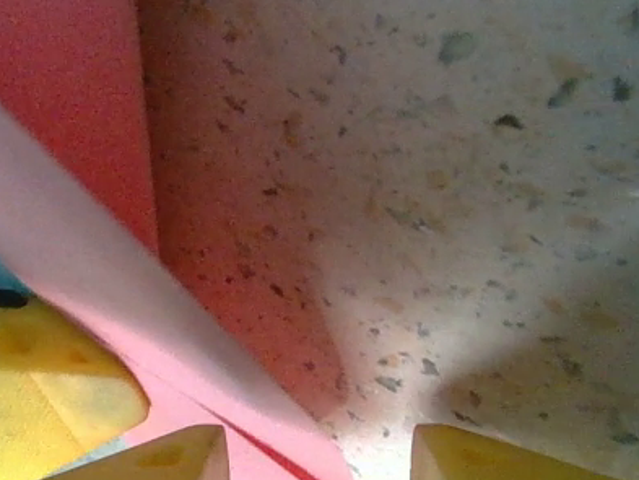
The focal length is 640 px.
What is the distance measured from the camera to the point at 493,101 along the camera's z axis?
5.6cm

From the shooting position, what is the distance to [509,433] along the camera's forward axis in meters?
0.086

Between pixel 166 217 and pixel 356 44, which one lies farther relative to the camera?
pixel 166 217

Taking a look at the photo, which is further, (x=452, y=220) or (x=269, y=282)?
(x=269, y=282)

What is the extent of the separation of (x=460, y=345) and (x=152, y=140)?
0.049 m

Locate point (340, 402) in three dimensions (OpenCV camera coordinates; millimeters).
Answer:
(3, 27, 106)

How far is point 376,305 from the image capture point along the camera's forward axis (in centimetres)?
8.4

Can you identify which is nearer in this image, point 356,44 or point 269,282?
point 356,44

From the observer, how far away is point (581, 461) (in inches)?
3.22

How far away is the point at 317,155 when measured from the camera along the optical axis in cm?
7.2

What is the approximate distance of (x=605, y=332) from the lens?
0.066 m

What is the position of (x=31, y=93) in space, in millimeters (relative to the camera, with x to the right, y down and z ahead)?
(-31, -16, 67)

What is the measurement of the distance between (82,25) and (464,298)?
0.169 feet

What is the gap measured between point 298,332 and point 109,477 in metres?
0.035

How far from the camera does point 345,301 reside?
87 millimetres

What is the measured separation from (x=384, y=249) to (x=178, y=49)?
1.32 inches

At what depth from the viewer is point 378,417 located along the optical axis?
102 millimetres

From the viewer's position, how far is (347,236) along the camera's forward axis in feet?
0.257

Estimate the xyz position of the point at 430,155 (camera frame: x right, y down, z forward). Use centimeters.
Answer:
(1.1, -0.8, 6.4)
